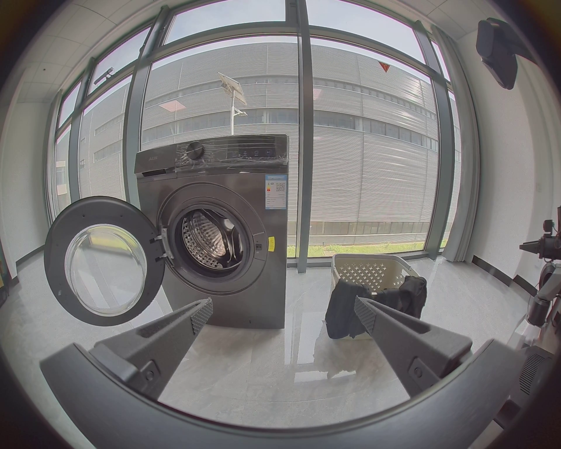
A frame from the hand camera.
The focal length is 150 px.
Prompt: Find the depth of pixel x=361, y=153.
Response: Depth: 103.3 centimetres.

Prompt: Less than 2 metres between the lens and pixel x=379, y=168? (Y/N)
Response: Y.

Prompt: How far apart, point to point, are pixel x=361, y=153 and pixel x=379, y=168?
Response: Roughly 21.1 centimetres in a straight line.

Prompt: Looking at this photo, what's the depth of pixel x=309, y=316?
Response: That's 73.5 centimetres.

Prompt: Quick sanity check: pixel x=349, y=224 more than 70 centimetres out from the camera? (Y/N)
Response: Y.

